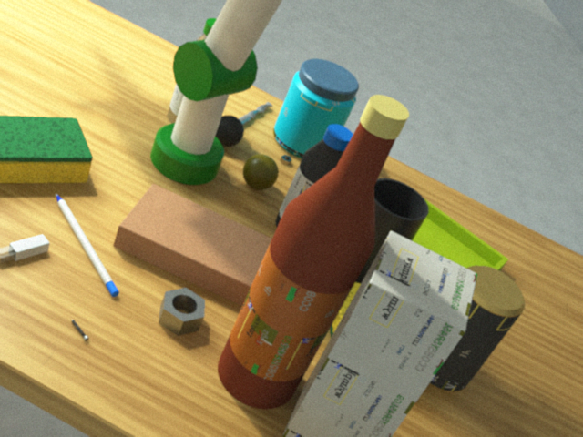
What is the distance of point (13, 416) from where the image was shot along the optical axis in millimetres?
1651

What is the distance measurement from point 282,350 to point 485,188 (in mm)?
2550

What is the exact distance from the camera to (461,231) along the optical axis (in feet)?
3.300

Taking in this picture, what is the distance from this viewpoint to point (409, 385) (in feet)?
1.988

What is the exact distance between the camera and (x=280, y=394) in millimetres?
697

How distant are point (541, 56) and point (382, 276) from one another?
13.745 feet

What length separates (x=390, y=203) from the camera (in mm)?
876

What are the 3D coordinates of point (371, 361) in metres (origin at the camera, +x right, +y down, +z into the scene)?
(0.061, 0.109, 0.606)

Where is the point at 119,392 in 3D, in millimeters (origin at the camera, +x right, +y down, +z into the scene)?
(-144, 146, 666)

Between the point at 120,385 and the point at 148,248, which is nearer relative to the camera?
the point at 120,385

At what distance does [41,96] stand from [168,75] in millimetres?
197

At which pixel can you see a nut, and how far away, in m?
[179, 319], 0.724 m

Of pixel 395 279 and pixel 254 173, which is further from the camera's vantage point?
pixel 254 173

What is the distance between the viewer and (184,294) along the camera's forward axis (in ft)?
2.459

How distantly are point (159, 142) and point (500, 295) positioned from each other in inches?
16.16

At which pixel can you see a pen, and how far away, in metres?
(87, 247), 0.772 metres

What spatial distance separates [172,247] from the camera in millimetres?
781

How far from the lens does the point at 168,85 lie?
1065mm

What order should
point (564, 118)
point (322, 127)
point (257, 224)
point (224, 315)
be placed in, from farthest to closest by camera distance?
point (564, 118) → point (322, 127) → point (257, 224) → point (224, 315)
